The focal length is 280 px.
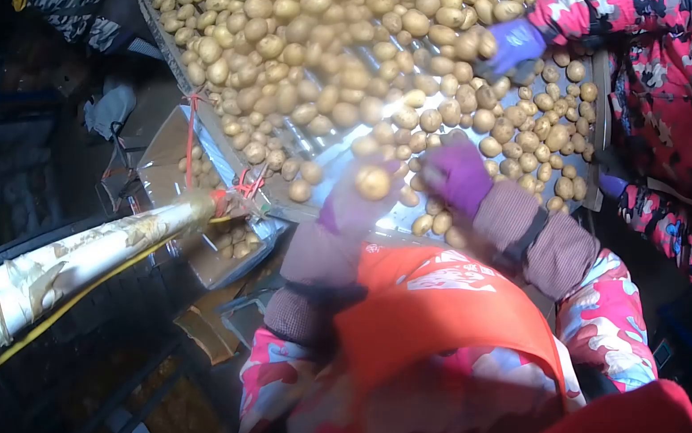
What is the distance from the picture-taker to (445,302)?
0.20m

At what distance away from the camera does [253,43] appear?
41.8 centimetres

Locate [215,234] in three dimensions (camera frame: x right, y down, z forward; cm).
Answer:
(-35.6, 4.9, 68.8)

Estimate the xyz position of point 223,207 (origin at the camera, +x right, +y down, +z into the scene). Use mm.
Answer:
(-197, -15, 408)

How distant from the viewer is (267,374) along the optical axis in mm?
294

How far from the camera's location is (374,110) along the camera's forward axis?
1.553ft

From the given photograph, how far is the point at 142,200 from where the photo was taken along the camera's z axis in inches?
31.08

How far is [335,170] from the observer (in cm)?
53.9

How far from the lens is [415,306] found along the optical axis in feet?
0.64

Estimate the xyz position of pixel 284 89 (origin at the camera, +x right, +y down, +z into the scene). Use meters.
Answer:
(-0.120, -0.245, 0.484)

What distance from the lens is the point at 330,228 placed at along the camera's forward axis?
38.0 cm

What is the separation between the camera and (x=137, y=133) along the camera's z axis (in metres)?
1.31
